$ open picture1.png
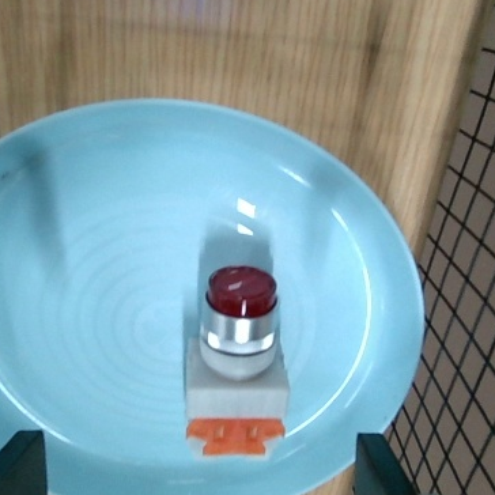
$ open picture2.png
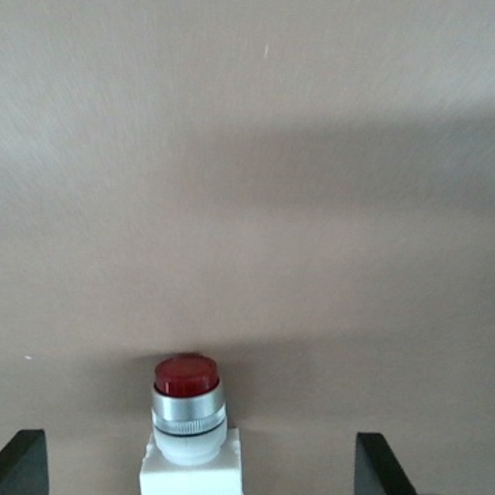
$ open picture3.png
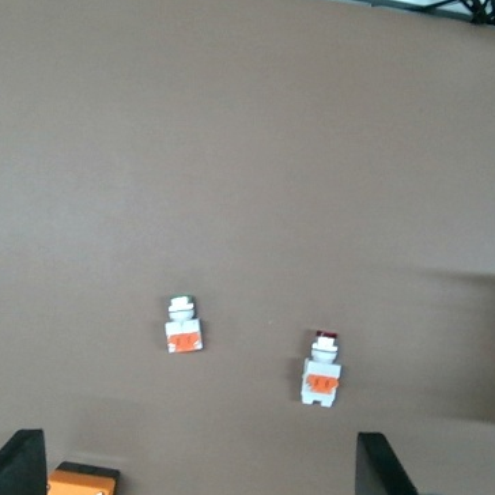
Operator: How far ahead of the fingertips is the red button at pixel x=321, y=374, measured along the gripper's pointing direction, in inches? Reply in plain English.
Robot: 16.4 in.
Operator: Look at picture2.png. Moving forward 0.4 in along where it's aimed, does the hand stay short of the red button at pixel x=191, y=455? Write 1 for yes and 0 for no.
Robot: 1
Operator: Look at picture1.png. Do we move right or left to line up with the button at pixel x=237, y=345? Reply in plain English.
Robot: Easy: right.
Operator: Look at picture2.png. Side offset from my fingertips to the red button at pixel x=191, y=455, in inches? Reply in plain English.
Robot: 0.2 in left or so.
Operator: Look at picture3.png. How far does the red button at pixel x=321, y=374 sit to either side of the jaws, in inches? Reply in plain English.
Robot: Best guess: 4.2 in right.
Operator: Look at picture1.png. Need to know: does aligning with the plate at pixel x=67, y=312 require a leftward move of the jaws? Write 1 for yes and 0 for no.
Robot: 1
